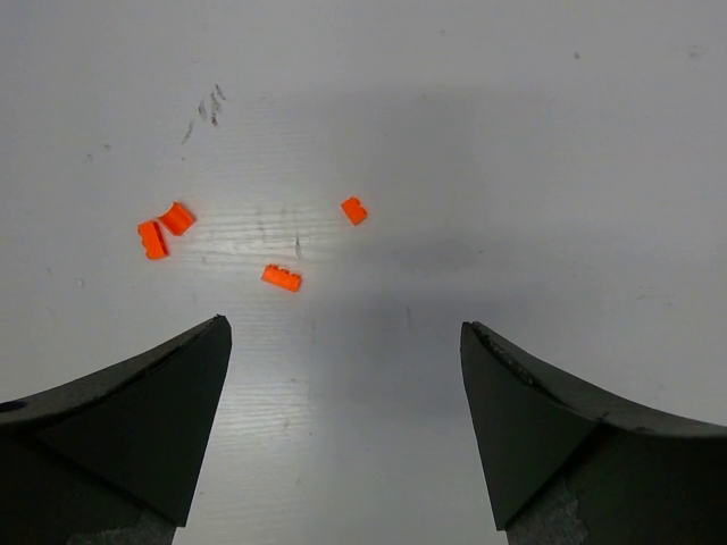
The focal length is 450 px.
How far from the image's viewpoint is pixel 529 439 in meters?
0.090

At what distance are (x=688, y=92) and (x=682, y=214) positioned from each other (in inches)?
3.25

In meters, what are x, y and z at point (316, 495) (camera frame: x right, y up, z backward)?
(-0.031, -0.150, -0.301)

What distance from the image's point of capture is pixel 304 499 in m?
0.301

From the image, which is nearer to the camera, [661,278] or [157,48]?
[157,48]

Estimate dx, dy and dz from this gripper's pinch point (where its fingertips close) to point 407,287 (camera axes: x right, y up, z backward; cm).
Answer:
(3.6, 0.9, -14.8)

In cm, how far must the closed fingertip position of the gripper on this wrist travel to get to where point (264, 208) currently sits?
16.4

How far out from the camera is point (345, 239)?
0.294 meters

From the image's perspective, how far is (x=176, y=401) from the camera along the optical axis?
108mm

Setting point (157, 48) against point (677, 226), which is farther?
point (677, 226)

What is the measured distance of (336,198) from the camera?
29.2cm

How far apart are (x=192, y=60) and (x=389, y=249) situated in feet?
0.576

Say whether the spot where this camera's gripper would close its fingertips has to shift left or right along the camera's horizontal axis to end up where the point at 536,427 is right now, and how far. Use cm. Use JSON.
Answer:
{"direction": "right", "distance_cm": 4.0}

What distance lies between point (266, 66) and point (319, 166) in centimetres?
7.3

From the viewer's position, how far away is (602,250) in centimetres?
30.2

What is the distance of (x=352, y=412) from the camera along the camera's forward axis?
300mm

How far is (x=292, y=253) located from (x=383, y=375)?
0.101m

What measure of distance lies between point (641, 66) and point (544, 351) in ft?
0.669

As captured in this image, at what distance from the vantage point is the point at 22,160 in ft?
0.923

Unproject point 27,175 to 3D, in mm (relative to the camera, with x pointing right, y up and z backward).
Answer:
(-215, 64, -282)

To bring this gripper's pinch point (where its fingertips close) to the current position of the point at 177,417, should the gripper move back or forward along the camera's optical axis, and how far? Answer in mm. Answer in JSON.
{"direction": "back", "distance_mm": 41}

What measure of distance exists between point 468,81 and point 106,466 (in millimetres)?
293

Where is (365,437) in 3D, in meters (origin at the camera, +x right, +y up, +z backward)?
(0.002, -0.110, -0.301)

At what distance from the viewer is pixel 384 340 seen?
298 millimetres

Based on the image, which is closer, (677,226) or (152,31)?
(152,31)
